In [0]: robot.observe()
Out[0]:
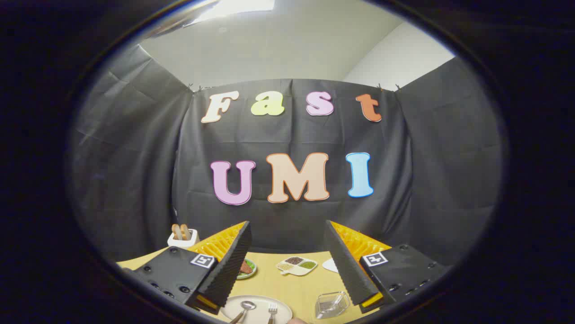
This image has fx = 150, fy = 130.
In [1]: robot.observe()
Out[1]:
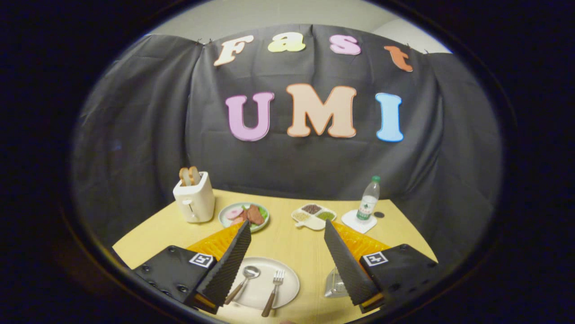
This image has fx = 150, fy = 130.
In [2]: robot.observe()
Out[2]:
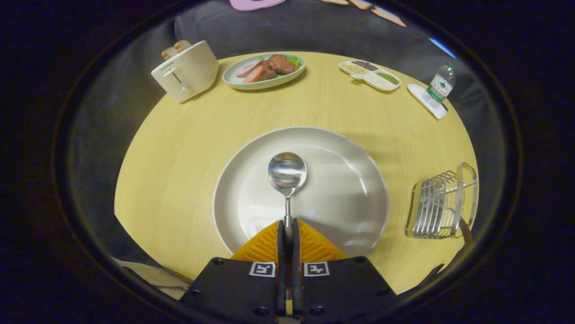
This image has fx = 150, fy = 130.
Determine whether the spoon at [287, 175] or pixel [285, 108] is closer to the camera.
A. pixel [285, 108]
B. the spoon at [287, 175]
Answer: B. the spoon at [287, 175]
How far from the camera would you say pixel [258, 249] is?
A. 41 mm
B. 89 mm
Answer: B. 89 mm
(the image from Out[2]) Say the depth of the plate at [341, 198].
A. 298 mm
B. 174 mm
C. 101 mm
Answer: B. 174 mm
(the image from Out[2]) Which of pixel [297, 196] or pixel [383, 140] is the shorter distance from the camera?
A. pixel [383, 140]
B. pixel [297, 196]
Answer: B. pixel [297, 196]
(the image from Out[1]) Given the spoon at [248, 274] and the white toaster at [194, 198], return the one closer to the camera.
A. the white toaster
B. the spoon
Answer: B. the spoon
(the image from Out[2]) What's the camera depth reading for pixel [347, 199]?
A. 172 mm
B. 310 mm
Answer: A. 172 mm
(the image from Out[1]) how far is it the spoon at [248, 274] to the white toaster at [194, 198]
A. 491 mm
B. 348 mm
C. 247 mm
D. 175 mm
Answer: B. 348 mm
